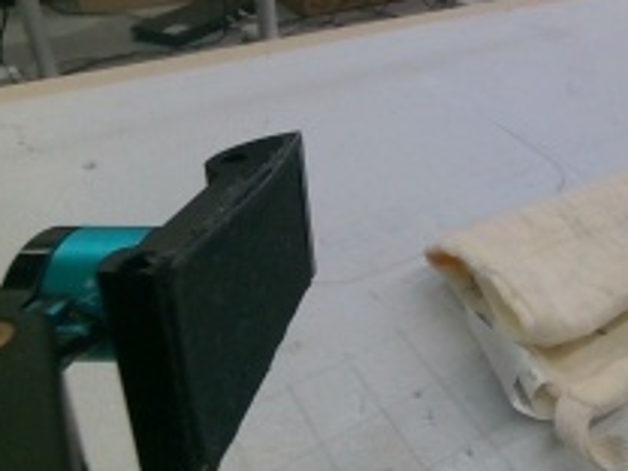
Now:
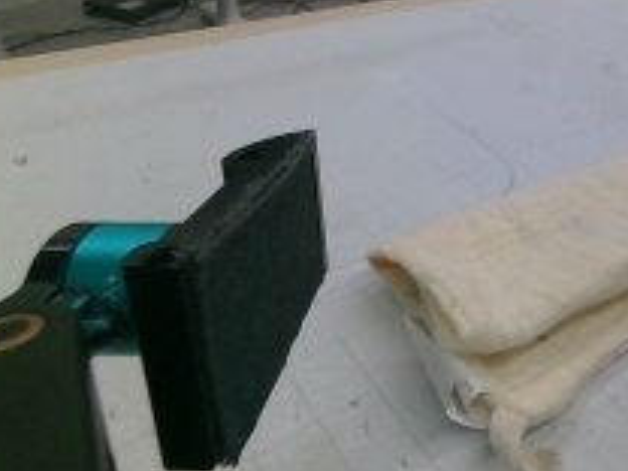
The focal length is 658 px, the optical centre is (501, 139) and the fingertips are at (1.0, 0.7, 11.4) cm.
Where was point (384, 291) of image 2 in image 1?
[443, 286]
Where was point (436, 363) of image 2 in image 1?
[499, 355]
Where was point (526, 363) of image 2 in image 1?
[587, 356]
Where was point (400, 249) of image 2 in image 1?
[458, 244]
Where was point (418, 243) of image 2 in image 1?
[476, 238]
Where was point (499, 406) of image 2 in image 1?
[563, 396]
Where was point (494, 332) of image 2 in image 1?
[556, 323]
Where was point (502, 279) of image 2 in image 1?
[560, 273]
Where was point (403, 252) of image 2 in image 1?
[461, 246]
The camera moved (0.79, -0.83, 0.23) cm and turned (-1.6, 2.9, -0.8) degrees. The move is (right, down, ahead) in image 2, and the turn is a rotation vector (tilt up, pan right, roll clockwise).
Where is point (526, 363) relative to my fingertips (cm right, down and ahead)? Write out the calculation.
Match in image 1: (587, 356)
Lens distortion: small
Corrected for the turn = (587, 356) rotated by (1.6, -2.9, 0.8) degrees = (550, 336)
Shift in y = 336 - 363 = -27 px
Pixels from centre = 336 - 139 = 197 px
Depth = (focal length · move down - pixels from centre · move ahead) / shift = (658 · (-0.83) - 197 · 0.23) / (-27) = (-546.14 - 45.31) / (-27) = -591.45 / (-27) = 21.9 cm
Right of the camera = (x - centre x) · depth / focal length = (526 - 501) · 21.9 / 658 = 0.8 cm
Down from the camera = (y - centre y) · depth / focal length = (363 - 139) · 21.9 / 658 = 7.5 cm
From the fingertips = (right, down, depth) - fingertips = (0.8, 7.5, 21.9) - (1.0, 0.7, 11.4) = (-0.2, 6.8, 10.5) cm
Between the fingers? no
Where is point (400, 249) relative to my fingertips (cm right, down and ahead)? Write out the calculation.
Match in image 1: (458, 244)
Lens distortion: small
Corrected for the turn = (458, 244) rotated by (1.6, -2.9, 0.8) degrees = (423, 225)
Shift in y = 225 - 249 = -24 px
Pixels from centre = 225 - 139 = 86 px
Depth = (focal length · move down - pixels from centre · move ahead) / shift = (658 · (-0.83) - 86 · 0.23) / (-24) = (-546.14 - 19.78) / (-24) = -565.92 / (-24) = 23.6 cm
Right of the camera = (x - centre x) · depth / focal length = (400 - 501) · 23.6 / 658 = -3.6 cm
Down from the camera = (y - centre y) · depth / focal length = (249 - 139) · 23.6 / 658 = 3.9 cm
From the fingertips = (right, down, depth) - fingertips = (-3.6, 3.9, 23.6) - (1.0, 0.7, 11.4) = (-4.6, 3.2, 12.2) cm
Between the fingers? no
